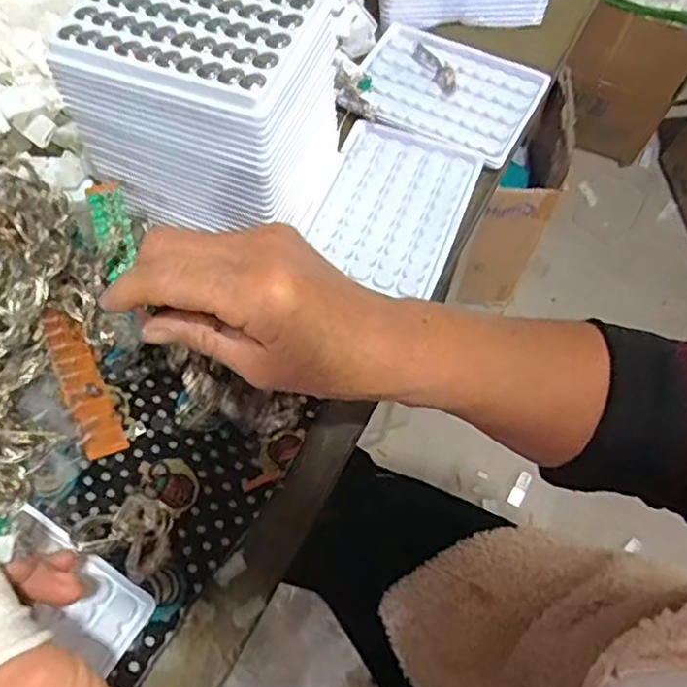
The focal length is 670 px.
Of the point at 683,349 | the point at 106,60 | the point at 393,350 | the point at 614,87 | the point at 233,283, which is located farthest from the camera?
the point at 614,87

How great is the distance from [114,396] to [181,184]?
0.130m

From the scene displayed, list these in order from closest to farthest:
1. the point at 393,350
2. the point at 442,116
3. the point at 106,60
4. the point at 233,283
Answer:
the point at 233,283
the point at 393,350
the point at 106,60
the point at 442,116

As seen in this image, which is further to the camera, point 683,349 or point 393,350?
point 683,349

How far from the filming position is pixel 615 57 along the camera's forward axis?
1.204 m

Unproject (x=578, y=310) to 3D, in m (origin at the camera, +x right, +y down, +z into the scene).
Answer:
(0.422, -0.060, 1.213)

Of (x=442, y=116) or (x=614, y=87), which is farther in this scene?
(x=614, y=87)

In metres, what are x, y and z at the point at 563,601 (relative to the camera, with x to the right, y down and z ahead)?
(0.146, 0.172, 0.451)

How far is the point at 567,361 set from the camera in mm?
342

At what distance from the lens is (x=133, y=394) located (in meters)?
0.379

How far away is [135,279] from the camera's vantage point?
0.907ft

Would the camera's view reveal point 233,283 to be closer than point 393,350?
Yes

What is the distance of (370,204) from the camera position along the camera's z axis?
44.7 centimetres

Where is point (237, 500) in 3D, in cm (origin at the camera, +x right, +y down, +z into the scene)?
(-5.7, 8.3, 35.2)

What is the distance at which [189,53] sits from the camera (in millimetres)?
333

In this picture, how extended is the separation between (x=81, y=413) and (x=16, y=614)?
0.137 meters

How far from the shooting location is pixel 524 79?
492mm

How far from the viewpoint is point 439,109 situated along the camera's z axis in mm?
482

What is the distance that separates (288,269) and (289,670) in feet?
2.226

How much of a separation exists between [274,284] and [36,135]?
275mm

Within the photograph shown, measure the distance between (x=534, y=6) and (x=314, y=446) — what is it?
15.35 inches

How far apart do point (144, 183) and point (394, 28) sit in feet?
0.815

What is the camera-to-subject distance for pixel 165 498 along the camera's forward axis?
0.350 meters
